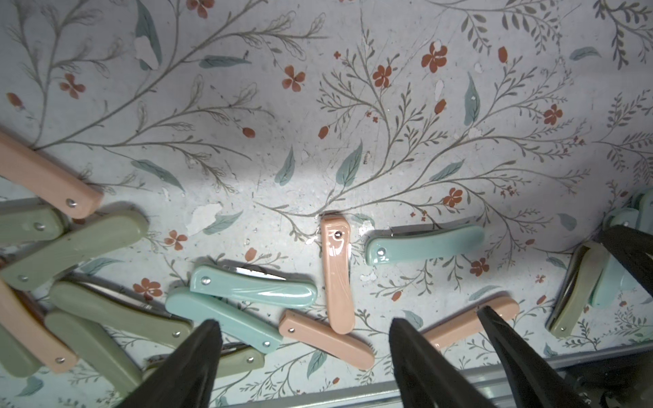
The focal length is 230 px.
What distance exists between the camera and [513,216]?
192 mm

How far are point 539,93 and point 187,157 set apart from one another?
250 millimetres

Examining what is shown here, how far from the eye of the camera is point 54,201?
0.471 feet

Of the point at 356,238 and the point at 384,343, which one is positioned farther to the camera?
the point at 384,343

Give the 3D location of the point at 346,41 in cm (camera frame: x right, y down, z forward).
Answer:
(2.2, -9.4, 14.2)

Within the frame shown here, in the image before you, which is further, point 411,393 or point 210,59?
point 210,59

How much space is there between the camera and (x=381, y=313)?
208 millimetres

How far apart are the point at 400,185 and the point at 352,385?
0.20 meters

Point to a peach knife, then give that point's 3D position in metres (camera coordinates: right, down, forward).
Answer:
(327, 339), at (0.014, 0.112, 0.201)

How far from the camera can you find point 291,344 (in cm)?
20.8

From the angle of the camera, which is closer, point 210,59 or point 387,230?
point 210,59

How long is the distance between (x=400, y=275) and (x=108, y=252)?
0.749 feet

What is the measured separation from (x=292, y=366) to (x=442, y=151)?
0.22m

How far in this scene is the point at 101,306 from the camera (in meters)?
0.17

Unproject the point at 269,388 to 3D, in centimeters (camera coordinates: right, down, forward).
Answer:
(-3.9, 16.8, 22.1)

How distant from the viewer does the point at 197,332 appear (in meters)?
0.09

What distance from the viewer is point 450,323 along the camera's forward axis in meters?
0.22

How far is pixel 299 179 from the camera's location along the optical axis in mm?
165
